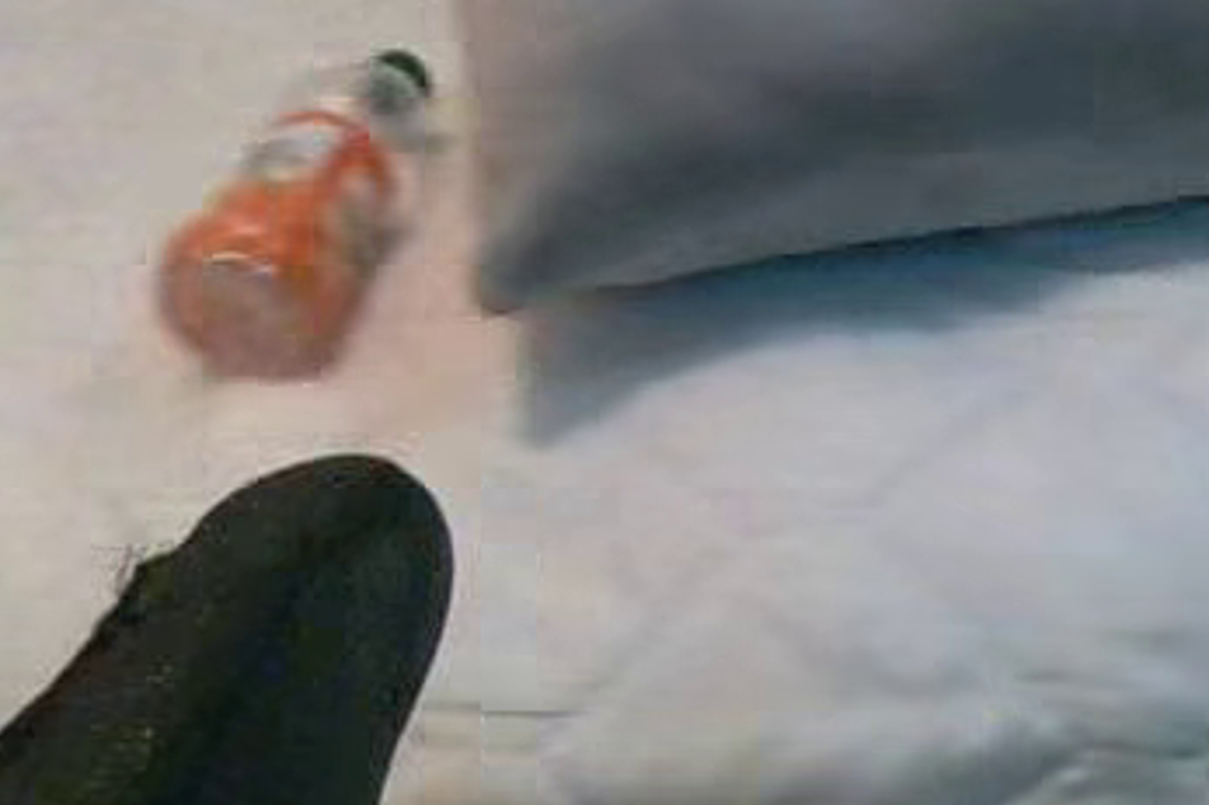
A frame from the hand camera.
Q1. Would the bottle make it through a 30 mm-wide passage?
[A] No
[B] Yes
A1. A

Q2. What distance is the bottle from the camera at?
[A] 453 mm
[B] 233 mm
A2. A

